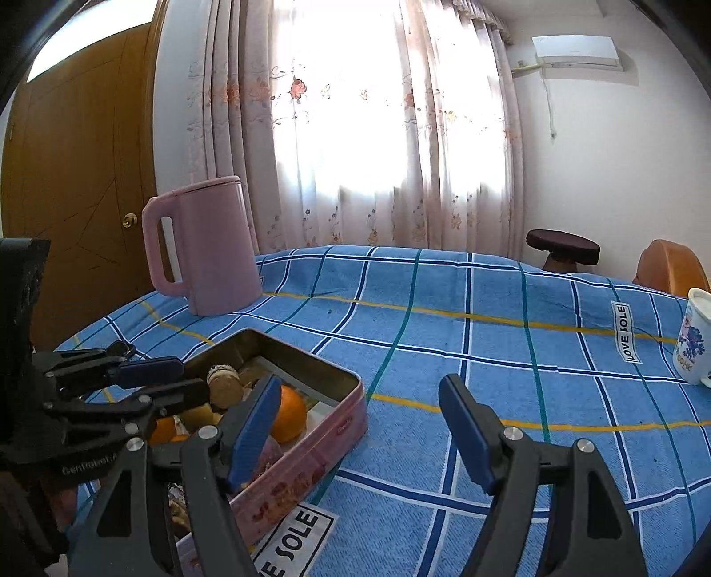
> Which is the far one, pixel (x=556, y=139) or pixel (x=177, y=386)?
Pixel (x=556, y=139).
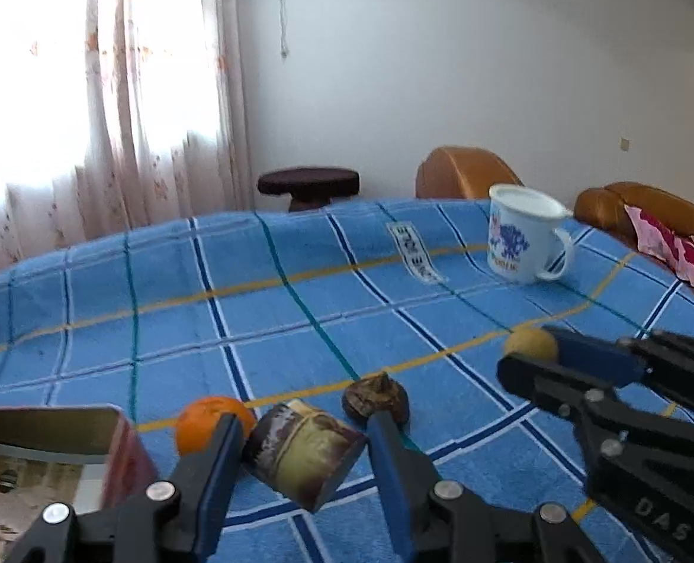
> Which is the far one, pixel (x=482, y=272) or pixel (x=372, y=117)?
Pixel (x=372, y=117).
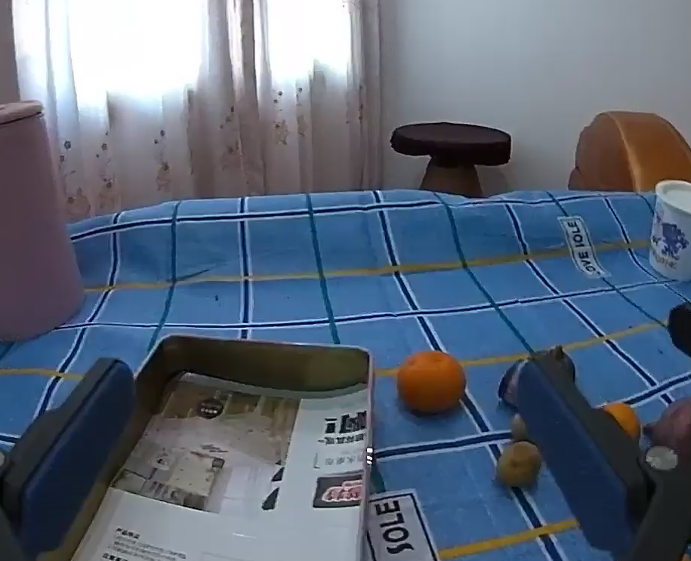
> Which is the far one, pixel (x=223, y=359) or pixel (x=596, y=68)?
Pixel (x=596, y=68).
